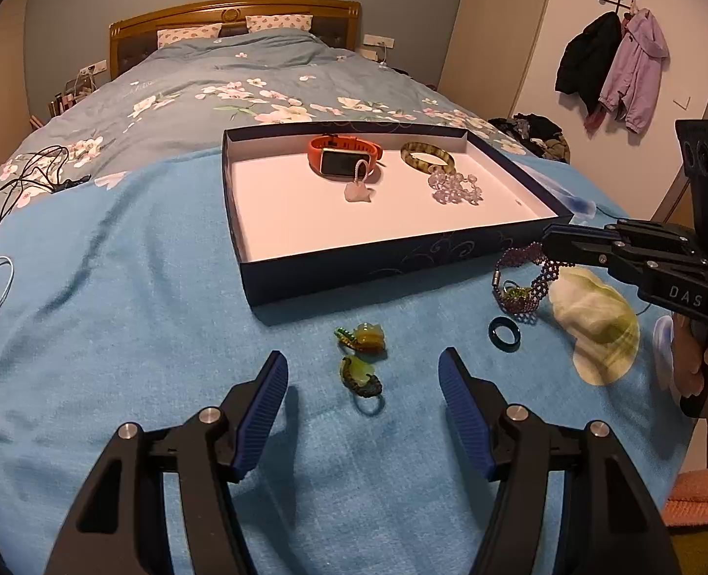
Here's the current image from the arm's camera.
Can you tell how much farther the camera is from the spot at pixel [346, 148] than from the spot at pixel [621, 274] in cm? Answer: By about 16.8 cm.
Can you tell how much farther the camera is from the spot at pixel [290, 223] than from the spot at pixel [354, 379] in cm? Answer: By about 7.3 cm.
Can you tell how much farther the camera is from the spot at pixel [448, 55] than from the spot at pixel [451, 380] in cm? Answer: By about 184.6 cm.
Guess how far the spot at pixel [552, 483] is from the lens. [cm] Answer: 10.7 cm.
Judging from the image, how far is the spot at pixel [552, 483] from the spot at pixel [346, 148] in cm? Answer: Roughly 32.4 cm.
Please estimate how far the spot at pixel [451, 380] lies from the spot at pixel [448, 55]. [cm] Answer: My estimate is 285.8 cm.
